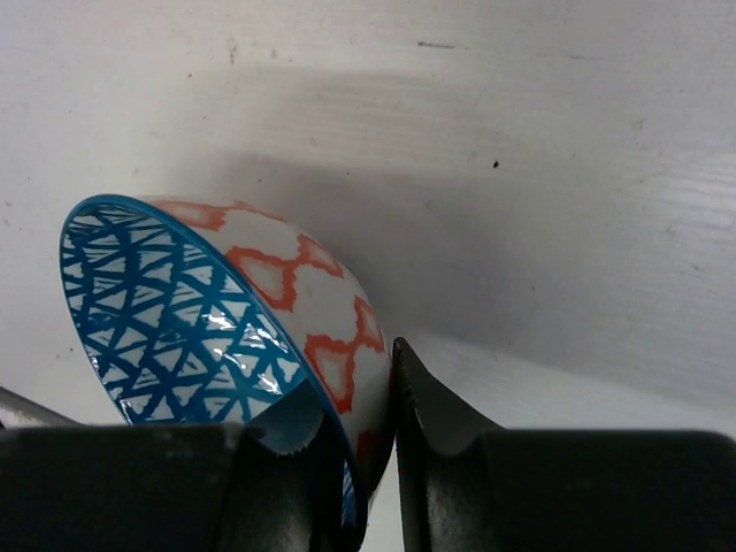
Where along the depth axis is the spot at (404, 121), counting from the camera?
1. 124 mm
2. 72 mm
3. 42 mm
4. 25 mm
1.
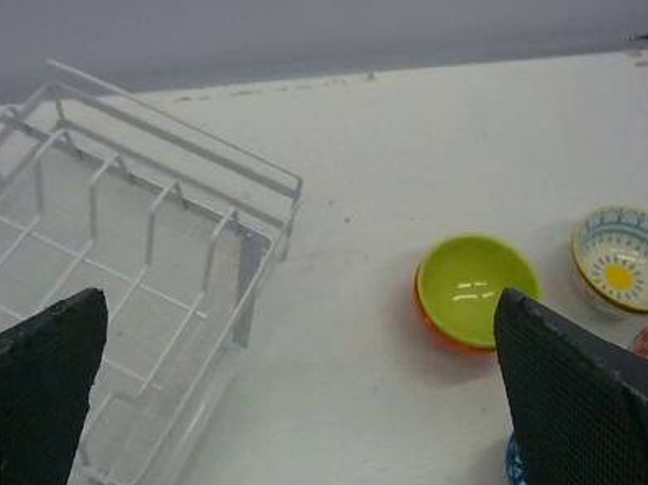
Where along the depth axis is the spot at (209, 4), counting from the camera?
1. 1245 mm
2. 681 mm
2.
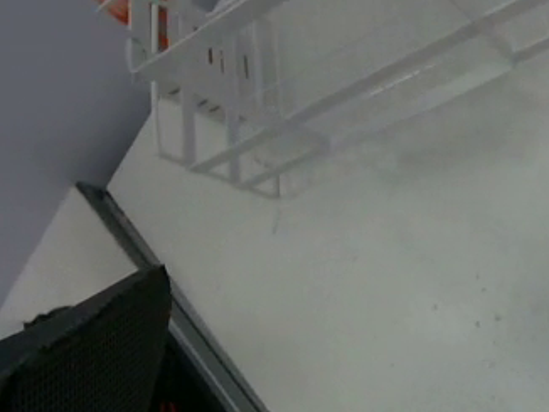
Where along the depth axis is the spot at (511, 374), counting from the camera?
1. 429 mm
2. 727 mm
1.
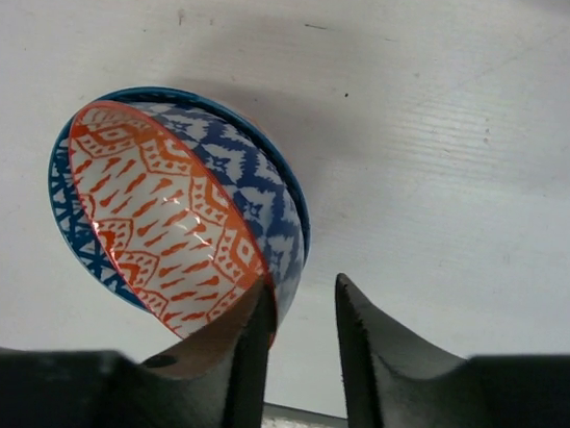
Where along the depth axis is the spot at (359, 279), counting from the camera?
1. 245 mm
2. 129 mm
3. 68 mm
1.
